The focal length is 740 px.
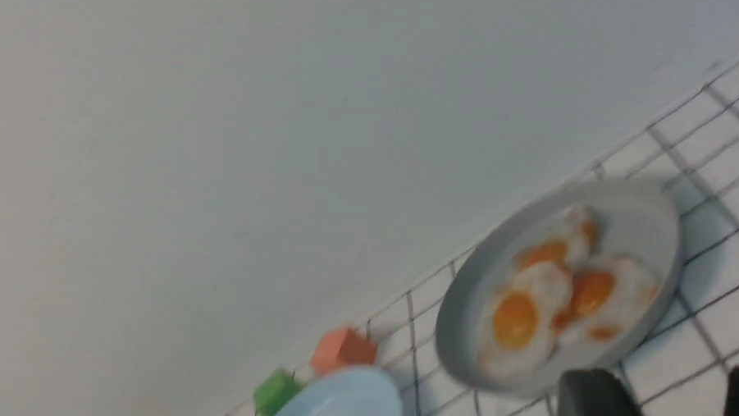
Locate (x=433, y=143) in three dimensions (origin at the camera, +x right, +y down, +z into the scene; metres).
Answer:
(0.051, -0.051, 0.592)

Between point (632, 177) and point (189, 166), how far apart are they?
337mm

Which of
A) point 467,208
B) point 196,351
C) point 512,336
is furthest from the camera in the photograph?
point 196,351

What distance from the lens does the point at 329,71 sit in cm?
56.2

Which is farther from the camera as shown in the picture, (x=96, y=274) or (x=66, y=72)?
(x=96, y=274)

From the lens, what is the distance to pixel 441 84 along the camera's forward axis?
568mm

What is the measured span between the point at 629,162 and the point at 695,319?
17.9 cm

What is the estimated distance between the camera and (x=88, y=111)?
578 mm

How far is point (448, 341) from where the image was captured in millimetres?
539

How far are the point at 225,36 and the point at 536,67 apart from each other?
0.230m

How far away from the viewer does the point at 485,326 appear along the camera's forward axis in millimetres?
522

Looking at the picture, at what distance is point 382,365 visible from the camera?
609 mm

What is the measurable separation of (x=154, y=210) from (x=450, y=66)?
270 mm

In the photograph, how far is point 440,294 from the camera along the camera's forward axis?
24.35 inches

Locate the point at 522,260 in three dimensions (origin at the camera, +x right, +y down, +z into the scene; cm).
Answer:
(11.4, 3.9, 55.2)

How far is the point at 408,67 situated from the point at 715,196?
0.231 meters

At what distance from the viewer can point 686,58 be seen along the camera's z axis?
0.554m

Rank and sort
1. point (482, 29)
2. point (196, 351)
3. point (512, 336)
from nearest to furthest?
1. point (512, 336)
2. point (482, 29)
3. point (196, 351)

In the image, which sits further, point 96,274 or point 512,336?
point 96,274

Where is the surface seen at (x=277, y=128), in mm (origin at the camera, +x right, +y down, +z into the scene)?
(-72, -62, 584)

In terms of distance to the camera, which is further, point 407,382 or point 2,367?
point 2,367

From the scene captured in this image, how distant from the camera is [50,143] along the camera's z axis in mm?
591

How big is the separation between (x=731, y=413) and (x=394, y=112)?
487 millimetres
